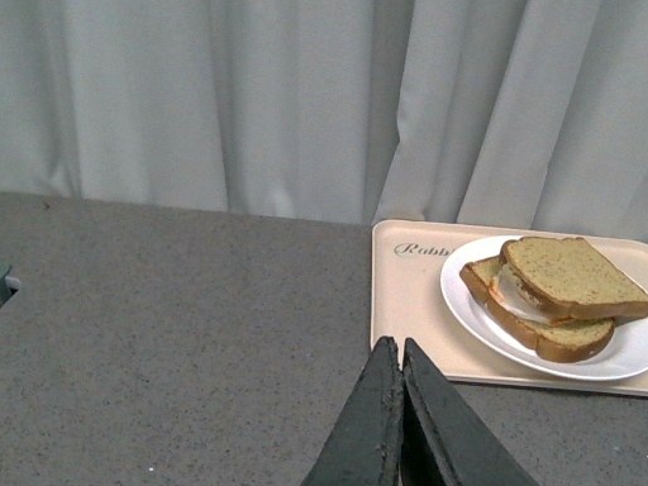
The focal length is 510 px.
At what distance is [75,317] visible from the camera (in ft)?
1.649

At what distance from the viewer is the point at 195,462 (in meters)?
0.370

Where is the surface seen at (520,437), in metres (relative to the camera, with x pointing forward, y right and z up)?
(0.400, 0.161, -0.159)

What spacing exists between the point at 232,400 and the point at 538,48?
1.510 ft

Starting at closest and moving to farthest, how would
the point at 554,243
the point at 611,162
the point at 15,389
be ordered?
the point at 15,389, the point at 554,243, the point at 611,162

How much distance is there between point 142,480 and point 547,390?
34.5cm

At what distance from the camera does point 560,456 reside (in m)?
0.386

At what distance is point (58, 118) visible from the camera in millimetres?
660

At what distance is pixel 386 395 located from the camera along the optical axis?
7.8cm

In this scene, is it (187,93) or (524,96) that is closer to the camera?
(524,96)

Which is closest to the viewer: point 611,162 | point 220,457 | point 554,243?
point 220,457

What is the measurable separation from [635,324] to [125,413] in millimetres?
483

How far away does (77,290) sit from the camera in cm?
53.9

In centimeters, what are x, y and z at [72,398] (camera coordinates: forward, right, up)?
(41.8, -20.7, -12.8)

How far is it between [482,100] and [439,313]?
0.820 feet

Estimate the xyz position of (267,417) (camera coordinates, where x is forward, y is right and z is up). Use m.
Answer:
(0.407, -0.046, -0.141)

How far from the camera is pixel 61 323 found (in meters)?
0.495

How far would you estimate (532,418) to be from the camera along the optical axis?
1.368ft

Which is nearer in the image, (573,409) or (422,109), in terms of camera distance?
(573,409)

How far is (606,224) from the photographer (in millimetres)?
641

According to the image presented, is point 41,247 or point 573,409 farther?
point 41,247

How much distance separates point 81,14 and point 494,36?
0.447 meters

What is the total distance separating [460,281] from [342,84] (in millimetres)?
254
